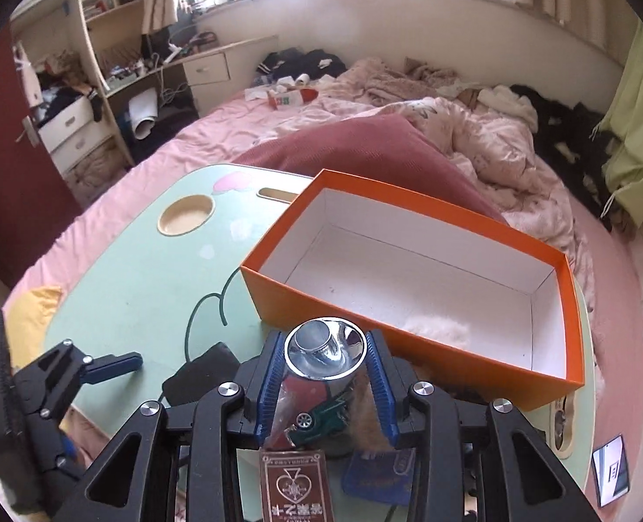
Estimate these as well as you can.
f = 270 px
In camera coordinates, the shiny silver metal cup seen at column 325, row 361 has a depth of 0.11 meters.
Taking depth into account, the shiny silver metal cup seen at column 325, row 361 and the open orange box seen at column 325, row 310 are 0.04 meters apart.
Measured from the camera, the closer of the green toy car seen at column 320, row 422 and pixel column 126, row 135 is the green toy car seen at column 320, row 422.
The estimated distance from pixel column 107, row 341 to the blue pouch seen at column 377, row 474 is 0.25 meters.
For pixel column 353, row 114 versus the blue pouch seen at column 377, row 474, closer to the camera is the blue pouch seen at column 377, row 474.
The open orange box seen at column 325, row 310 sits 0.15 meters from the camera.
